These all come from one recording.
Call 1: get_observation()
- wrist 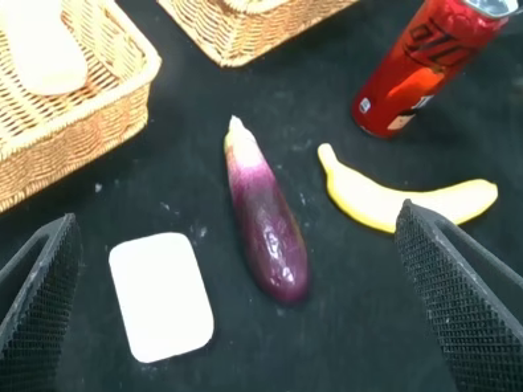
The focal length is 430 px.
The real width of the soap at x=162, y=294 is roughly 0.061 meters.
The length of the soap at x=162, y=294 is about 0.086 meters.
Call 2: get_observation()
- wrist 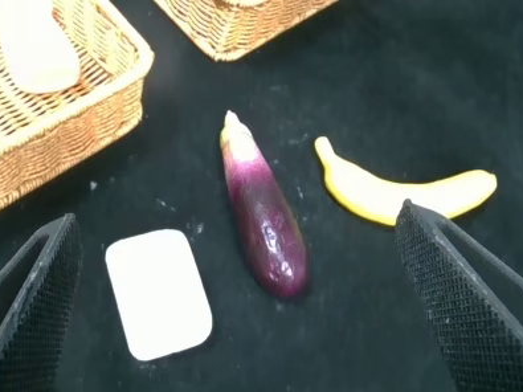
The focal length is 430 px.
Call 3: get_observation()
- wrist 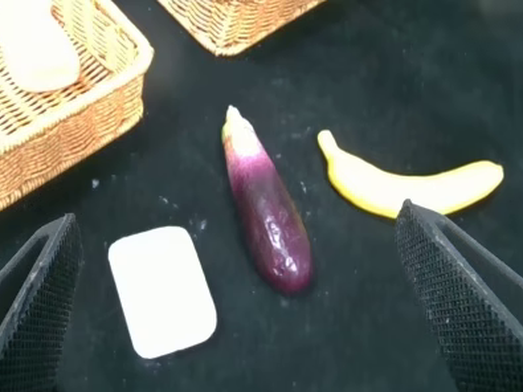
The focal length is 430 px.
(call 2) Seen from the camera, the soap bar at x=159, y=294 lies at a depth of 0.293 meters.
